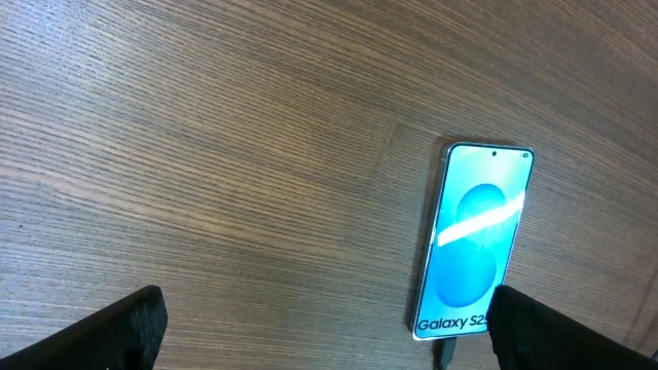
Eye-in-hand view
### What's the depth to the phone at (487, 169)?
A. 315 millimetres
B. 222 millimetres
B. 222 millimetres

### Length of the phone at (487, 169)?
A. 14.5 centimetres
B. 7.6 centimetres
A. 14.5 centimetres

